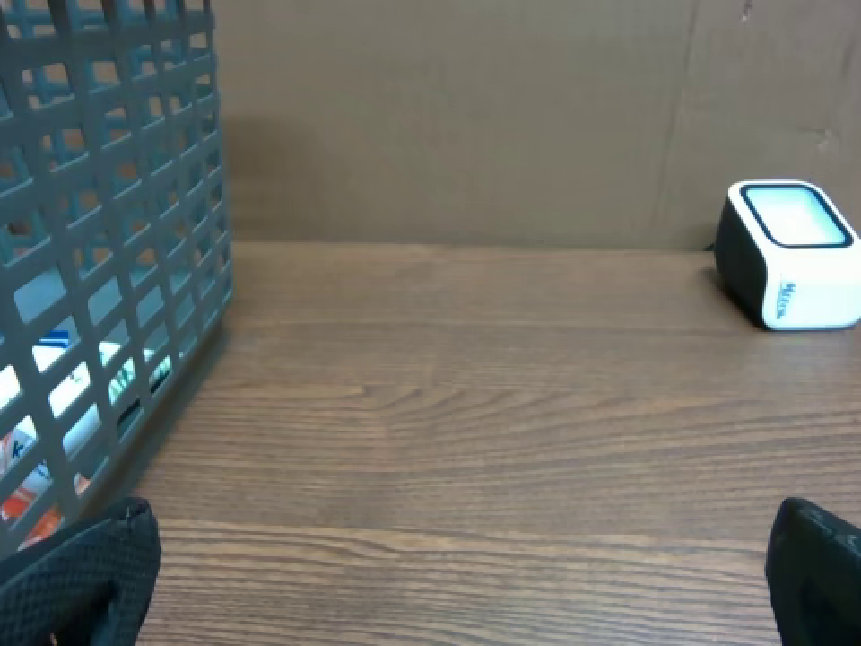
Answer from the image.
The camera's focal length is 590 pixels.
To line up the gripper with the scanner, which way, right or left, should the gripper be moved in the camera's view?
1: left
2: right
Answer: 2
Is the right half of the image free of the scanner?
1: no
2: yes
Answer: 1
